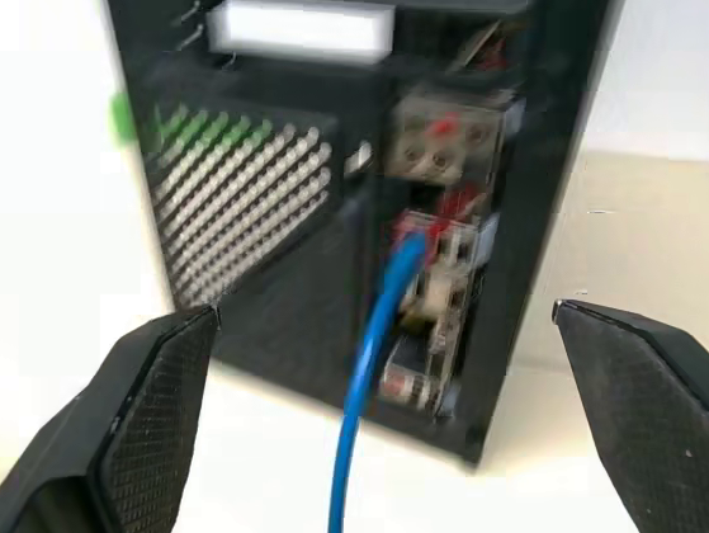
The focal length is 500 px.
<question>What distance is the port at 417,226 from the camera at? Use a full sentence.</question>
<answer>Relative to the camera, the port at 417,226 sits at a depth of 7.8 inches.</answer>
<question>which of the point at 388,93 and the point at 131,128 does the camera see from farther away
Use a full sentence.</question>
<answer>Of the point at 388,93 and the point at 131,128, the more remote from the camera is the point at 131,128.</answer>
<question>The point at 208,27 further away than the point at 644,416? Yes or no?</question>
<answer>Yes</answer>
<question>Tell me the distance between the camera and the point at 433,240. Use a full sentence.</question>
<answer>The estimated depth of the point at 433,240 from the camera is 7.8 inches.</answer>
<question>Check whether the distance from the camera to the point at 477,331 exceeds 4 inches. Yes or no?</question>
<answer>Yes</answer>
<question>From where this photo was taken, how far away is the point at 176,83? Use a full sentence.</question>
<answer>The point at 176,83 is at a depth of 7.8 inches.</answer>
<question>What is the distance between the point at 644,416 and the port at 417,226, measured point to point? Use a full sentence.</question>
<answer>Going straight from the point at 644,416 to the port at 417,226 covers 5.1 inches.</answer>
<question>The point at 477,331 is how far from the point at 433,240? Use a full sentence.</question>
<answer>As the crow flies, the point at 433,240 to the point at 477,331 is 1.8 inches.</answer>
